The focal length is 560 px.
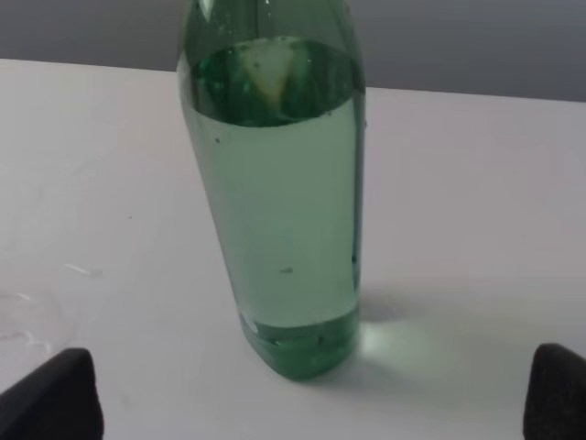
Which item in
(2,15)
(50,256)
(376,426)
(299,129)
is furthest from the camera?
(2,15)

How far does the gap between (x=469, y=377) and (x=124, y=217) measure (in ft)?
0.771

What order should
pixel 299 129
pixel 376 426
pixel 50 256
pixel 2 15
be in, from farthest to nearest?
1. pixel 2 15
2. pixel 50 256
3. pixel 376 426
4. pixel 299 129

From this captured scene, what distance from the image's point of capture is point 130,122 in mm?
448

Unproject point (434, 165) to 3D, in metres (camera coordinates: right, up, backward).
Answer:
(0.097, 0.039, -0.390)

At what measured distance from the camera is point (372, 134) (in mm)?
419

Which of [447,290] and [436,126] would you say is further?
[436,126]

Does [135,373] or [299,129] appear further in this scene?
[135,373]

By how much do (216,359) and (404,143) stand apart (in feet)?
0.696

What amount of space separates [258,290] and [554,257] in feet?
0.612

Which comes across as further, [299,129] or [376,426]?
[376,426]

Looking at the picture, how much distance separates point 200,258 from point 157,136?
136mm

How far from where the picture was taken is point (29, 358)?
0.300 meters

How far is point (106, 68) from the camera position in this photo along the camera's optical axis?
0.509 m

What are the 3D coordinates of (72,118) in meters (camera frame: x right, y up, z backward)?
(-0.180, 0.083, -0.455)

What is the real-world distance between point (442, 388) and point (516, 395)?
0.034 meters

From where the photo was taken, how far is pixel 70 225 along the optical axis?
371mm

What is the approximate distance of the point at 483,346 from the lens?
0.947 ft

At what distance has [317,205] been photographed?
0.208m

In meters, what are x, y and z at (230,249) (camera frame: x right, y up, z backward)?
(-0.027, -0.012, -0.234)

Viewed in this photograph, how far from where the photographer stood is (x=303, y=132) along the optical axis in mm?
181

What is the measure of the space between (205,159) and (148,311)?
152 mm

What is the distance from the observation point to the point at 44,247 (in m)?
0.357
